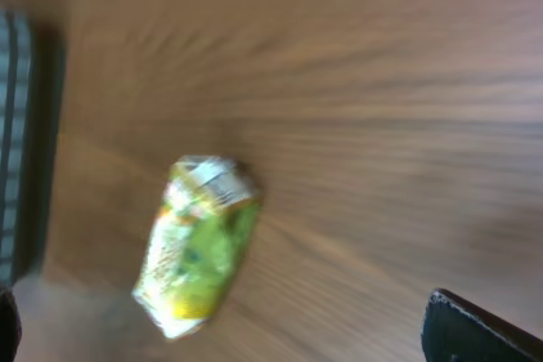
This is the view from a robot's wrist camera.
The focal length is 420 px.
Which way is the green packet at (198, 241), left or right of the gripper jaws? Left.
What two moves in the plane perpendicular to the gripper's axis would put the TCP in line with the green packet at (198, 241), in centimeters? Left: 1.5 cm; down: 10.4 cm.
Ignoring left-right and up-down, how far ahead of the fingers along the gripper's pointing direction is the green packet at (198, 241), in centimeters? About 17.0 cm.
